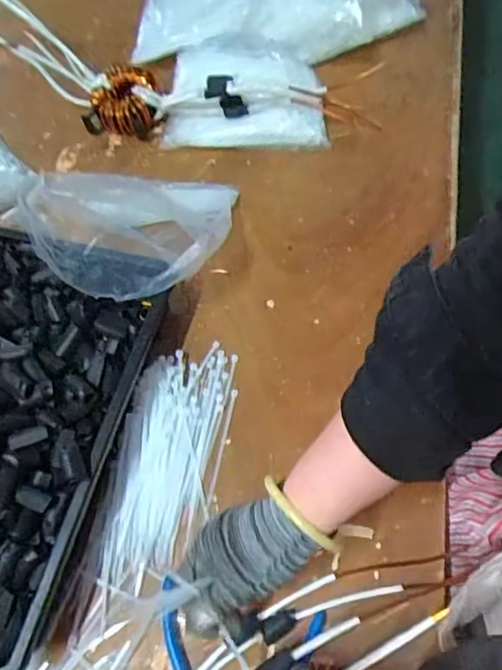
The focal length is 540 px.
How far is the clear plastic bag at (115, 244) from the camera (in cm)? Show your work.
Edge pixels: (18, 209), (231, 229)
Physical span ≈ 21.9 cm
Span in pixels = √((231 − 18)² + (229 − 209)²) = 214 px
Distance from the camera = focal length × physical span ÷ span in pixels = 540 × 21.9 ÷ 214 = 55.3 cm
